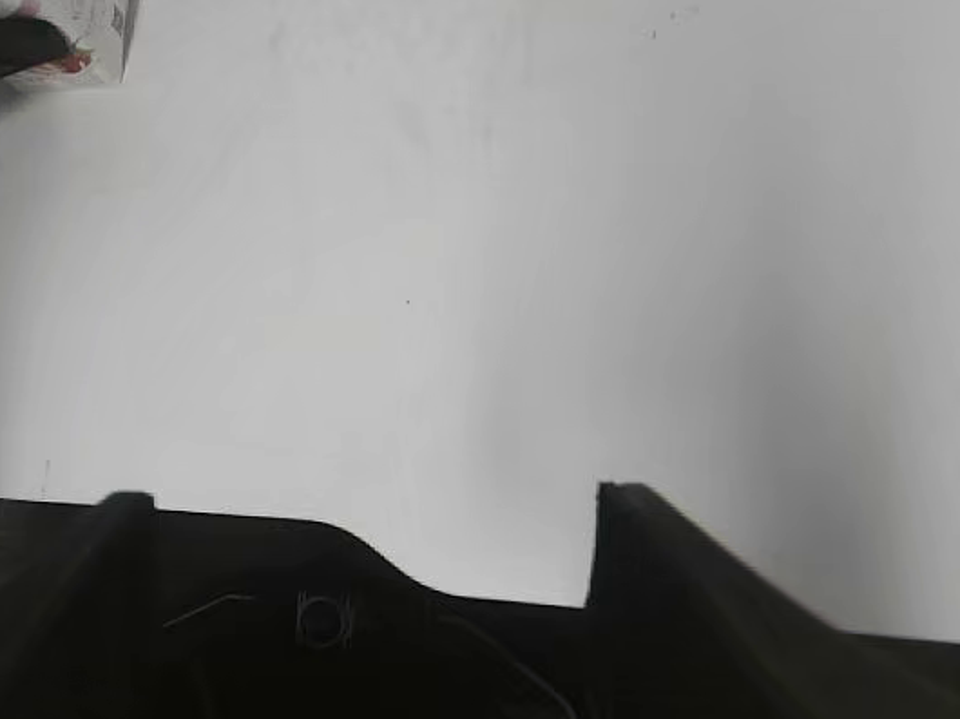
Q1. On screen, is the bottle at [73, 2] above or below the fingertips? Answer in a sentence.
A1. The bottle at [73, 2] appears above the fingertips in the photo.

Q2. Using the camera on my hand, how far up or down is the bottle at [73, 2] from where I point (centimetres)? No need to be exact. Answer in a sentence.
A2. That's 6 cm up, gripper frame.

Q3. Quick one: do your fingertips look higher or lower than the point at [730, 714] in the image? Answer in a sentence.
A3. The fingertips are higher in the image.

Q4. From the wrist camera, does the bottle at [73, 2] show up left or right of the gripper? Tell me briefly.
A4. Left.

